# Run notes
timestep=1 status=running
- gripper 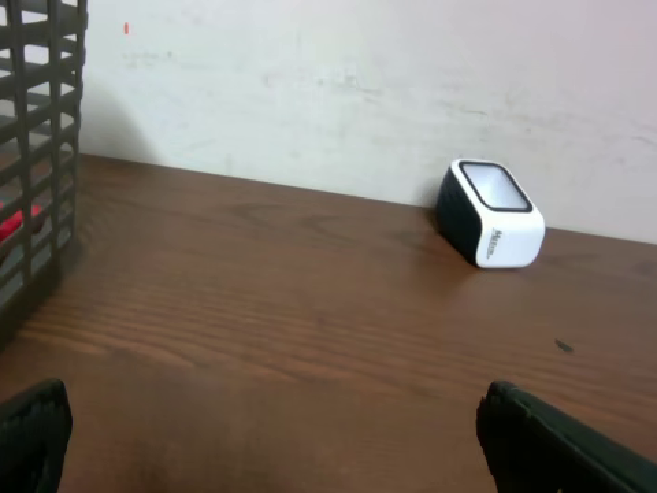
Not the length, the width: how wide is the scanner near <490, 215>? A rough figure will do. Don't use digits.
Five inches.
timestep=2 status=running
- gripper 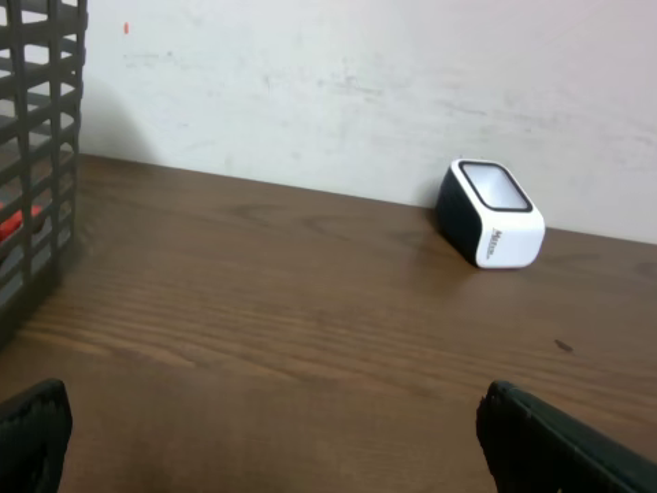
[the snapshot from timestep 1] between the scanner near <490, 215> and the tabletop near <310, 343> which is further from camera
The scanner.
